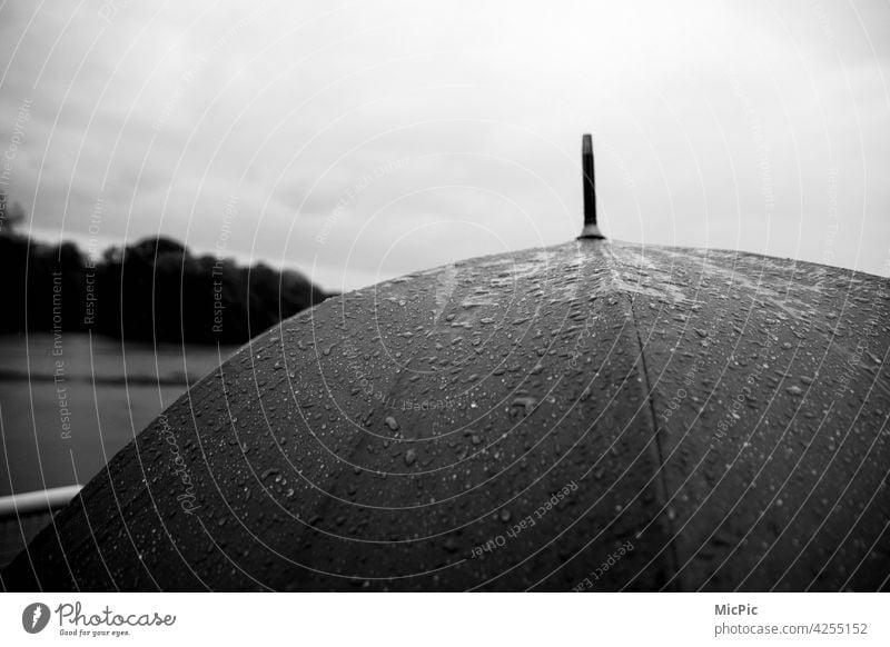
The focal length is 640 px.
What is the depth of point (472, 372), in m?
0.270
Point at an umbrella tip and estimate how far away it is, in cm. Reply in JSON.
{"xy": [589, 190], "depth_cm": 39.5}
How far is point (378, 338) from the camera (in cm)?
31.0
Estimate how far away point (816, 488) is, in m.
0.225
